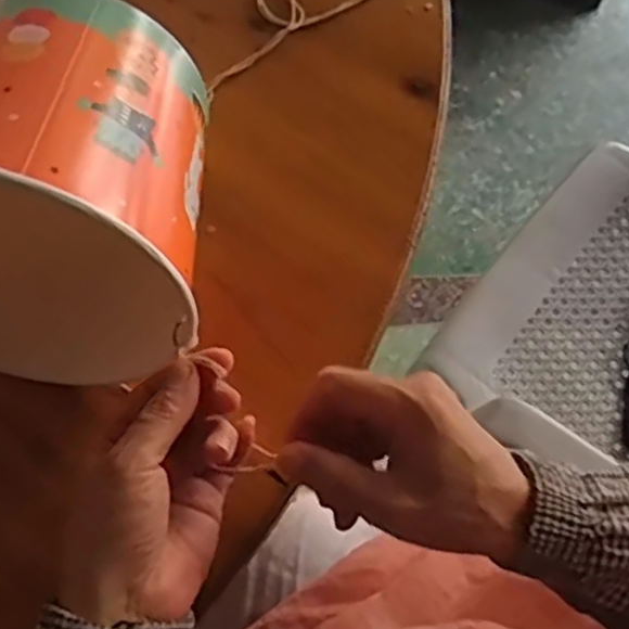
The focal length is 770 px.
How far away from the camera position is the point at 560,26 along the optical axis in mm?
1527

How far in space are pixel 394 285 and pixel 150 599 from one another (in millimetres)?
219

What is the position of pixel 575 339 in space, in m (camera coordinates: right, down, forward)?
(0.274, 0.028, 0.838)

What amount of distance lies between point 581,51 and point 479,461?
1.385m

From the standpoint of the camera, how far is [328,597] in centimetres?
52.5

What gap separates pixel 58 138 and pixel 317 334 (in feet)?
0.605

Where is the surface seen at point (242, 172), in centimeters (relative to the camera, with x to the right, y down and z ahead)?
(-4.6, -8.7, 47.7)

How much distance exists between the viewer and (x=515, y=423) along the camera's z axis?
0.575 metres

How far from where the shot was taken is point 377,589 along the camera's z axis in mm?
522

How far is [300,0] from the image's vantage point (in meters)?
0.537

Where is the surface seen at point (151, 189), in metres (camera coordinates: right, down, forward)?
(-0.070, -0.053, 0.325)

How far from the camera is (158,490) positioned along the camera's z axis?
0.320 metres

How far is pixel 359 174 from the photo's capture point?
47.8cm

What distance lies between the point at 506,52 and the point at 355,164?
1150 mm

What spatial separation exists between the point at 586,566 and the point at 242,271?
9.25 inches

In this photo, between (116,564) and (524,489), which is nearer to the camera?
(116,564)

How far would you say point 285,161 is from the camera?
0.481 m

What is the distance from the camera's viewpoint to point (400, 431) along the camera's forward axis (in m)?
0.331

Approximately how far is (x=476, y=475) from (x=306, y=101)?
0.896ft
